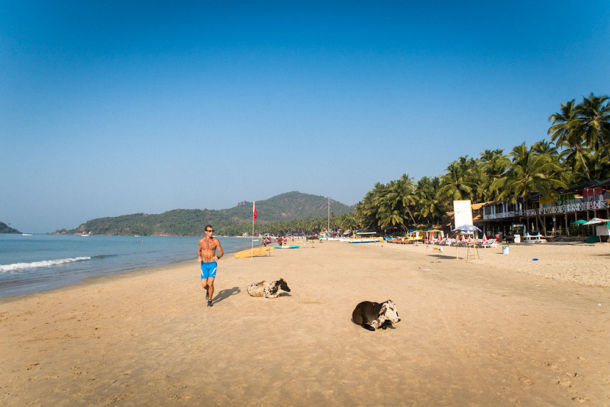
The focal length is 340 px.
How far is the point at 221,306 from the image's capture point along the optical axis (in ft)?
24.5

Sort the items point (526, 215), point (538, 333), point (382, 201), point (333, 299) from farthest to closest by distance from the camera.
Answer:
point (382, 201) → point (526, 215) → point (333, 299) → point (538, 333)

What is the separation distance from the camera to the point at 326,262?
18.3 meters

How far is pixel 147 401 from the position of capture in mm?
3221

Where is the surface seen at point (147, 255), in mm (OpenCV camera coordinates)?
(-15259, 5076, 32906)

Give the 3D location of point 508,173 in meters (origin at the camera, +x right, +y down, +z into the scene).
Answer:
(26.71, -3.93, 44.66)

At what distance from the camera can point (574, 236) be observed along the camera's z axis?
34312 mm

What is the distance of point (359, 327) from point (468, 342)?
1653mm

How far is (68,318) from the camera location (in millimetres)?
6746

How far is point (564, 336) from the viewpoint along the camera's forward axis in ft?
16.4

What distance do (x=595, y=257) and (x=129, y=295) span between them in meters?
19.7

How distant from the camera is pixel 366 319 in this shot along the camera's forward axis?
5633mm

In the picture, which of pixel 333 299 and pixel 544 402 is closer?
pixel 544 402

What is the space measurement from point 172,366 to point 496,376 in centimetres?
370

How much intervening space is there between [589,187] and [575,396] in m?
40.8

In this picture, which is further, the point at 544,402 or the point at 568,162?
the point at 568,162

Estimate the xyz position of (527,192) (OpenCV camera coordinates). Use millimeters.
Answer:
(25479, -1258, 38969)

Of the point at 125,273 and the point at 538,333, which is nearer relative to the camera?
the point at 538,333

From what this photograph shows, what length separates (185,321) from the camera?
20.5 ft

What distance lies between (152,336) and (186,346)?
2.96 ft

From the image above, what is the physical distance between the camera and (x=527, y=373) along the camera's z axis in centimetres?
376

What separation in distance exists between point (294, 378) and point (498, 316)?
446cm

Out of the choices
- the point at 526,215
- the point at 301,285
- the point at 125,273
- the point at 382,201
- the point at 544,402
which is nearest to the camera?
the point at 544,402
